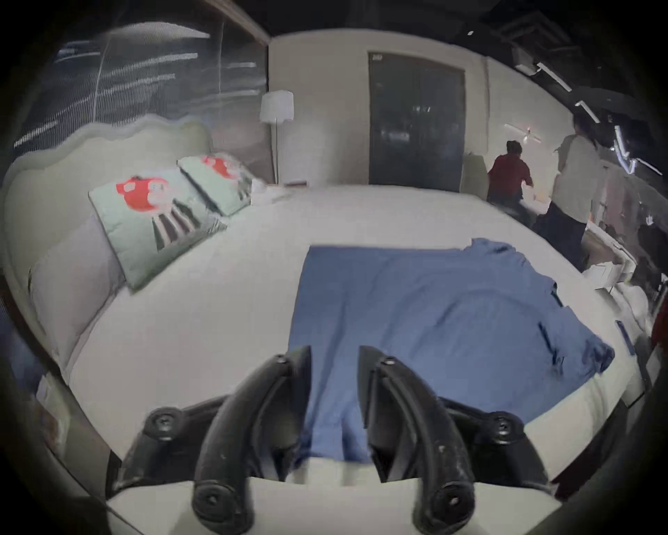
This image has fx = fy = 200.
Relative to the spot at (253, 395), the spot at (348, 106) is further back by 2.0 meters.
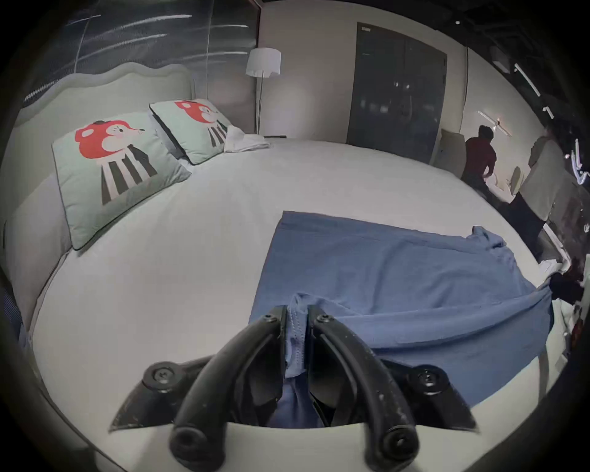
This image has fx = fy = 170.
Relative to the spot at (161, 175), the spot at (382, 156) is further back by 0.4 meters.
